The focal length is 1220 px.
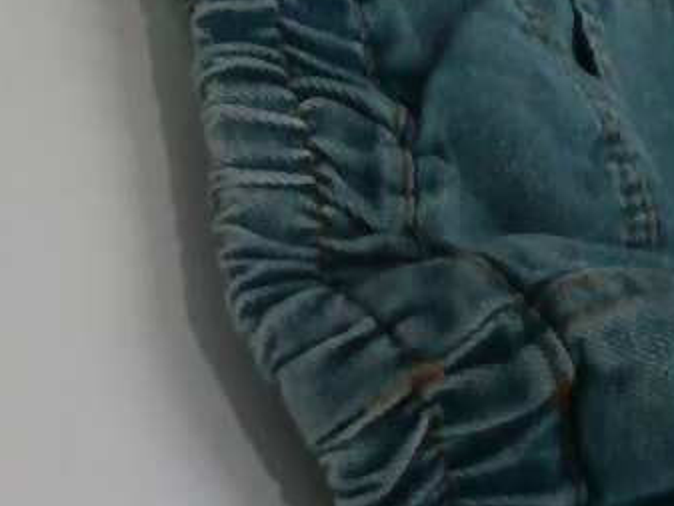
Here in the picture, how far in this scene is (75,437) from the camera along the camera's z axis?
20.4 centimetres

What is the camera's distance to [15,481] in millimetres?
193

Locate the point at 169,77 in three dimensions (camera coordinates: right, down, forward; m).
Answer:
(-0.035, -0.037, 0.255)

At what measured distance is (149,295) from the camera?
9.00 inches

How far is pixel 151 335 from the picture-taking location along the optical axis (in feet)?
0.738

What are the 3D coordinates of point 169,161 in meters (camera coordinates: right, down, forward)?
(-0.034, -0.019, 0.246)

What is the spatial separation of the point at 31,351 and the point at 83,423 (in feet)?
0.050

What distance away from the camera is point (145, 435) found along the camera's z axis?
214 mm

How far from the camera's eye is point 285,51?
245 millimetres

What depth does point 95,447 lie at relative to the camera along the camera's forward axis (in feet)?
0.675

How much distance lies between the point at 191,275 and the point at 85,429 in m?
0.043

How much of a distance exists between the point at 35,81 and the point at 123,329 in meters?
0.051

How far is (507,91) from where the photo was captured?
0.268 m

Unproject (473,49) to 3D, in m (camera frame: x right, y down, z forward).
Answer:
(0.029, -0.044, 0.268)

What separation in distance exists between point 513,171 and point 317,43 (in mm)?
52

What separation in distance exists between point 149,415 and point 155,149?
2.26 inches

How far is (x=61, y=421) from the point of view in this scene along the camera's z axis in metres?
0.203
